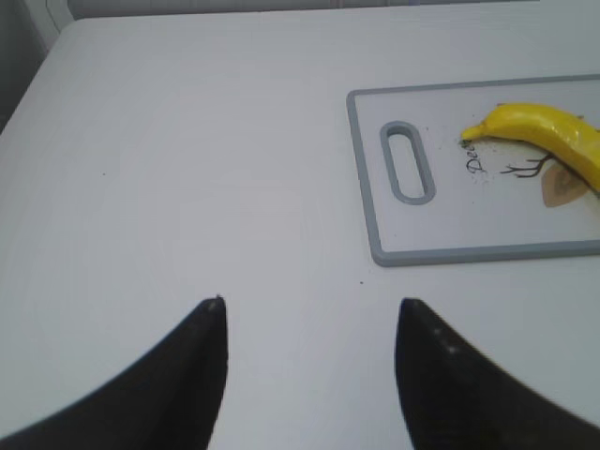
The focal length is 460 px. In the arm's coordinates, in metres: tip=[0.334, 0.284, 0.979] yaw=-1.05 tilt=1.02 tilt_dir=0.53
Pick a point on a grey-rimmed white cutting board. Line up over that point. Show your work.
Grey-rimmed white cutting board: pixel (376, 205)
Spot straight below the gripper: below the picture
Gap right in the picture ≈ 0.060 m
Gap up in the picture ≈ 0.213 m
Picture right, in the arm's axes = (cos(yaw), sin(yaw)) = (cos(-1.05), sin(-1.05)) = (0.498, -0.867)
Picture up, in the arm's axes = (-sin(yaw), cos(yaw)) = (0.867, 0.498)
Move = gap right × picture right + gap up × picture up = 0.060 × (0.498, -0.867) + 0.213 × (0.867, 0.498) = (0.215, 0.054) m
Goal = tip + move = (0.334, 0.284) + (0.215, 0.054) = (0.549, 0.338) m
Length of the move = √(0.215² + 0.054²) = 0.222 m
Lined up before moving (within 0.02 m)? 0.222 ≥ 0.02, so no
